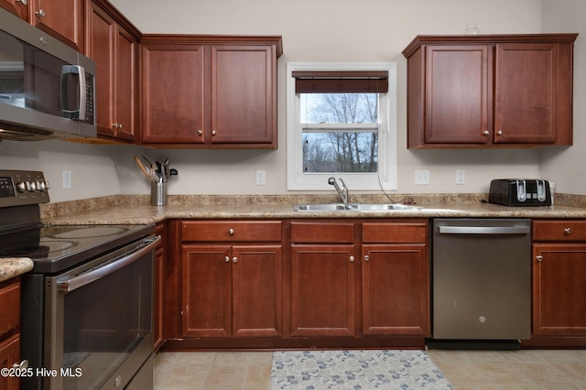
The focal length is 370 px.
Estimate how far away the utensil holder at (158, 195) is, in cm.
278.9
